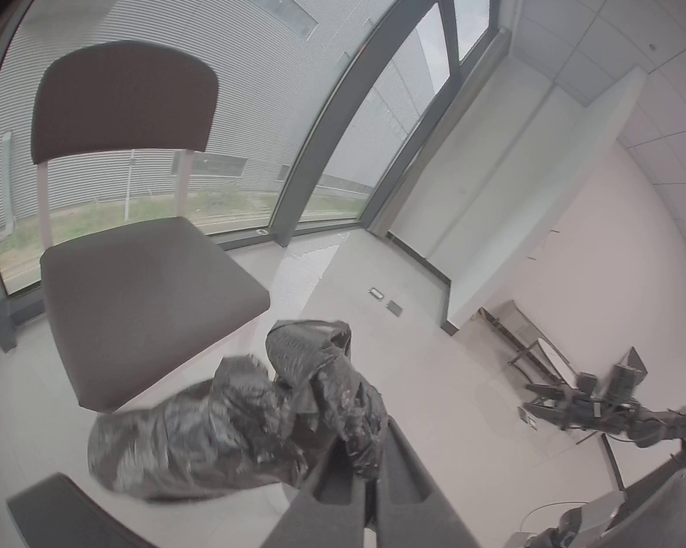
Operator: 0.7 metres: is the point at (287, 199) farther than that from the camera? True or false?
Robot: true
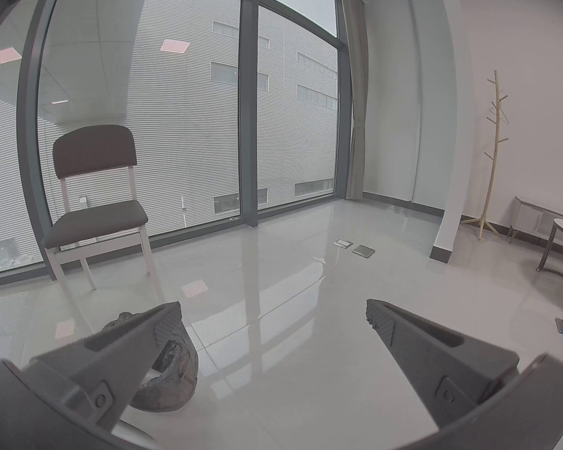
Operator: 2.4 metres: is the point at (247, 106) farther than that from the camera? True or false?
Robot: false
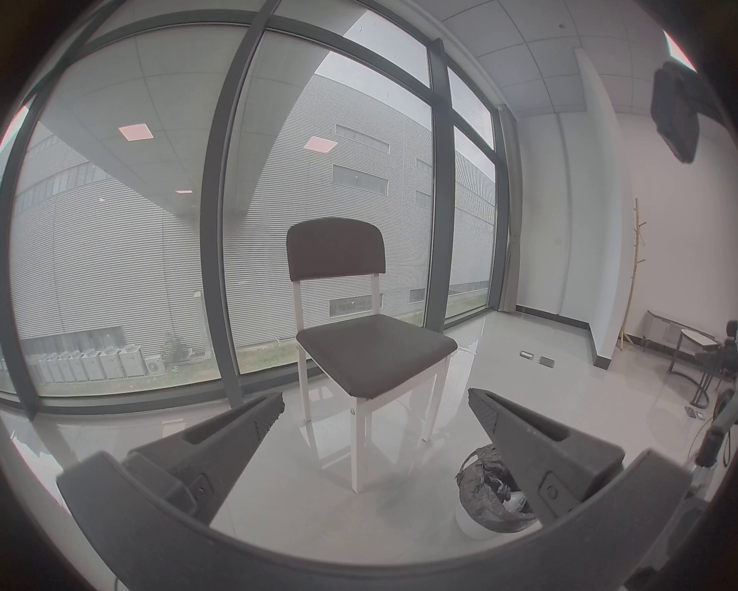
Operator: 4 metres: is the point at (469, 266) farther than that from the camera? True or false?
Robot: false
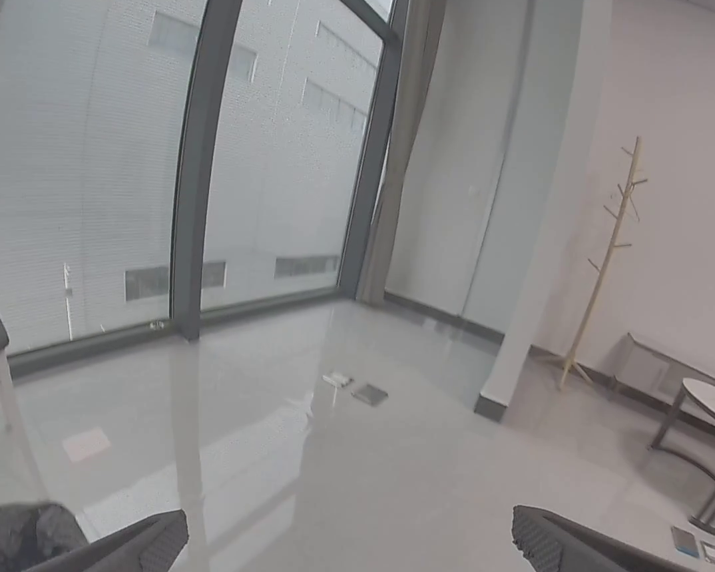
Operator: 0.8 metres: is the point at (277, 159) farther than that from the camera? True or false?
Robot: true
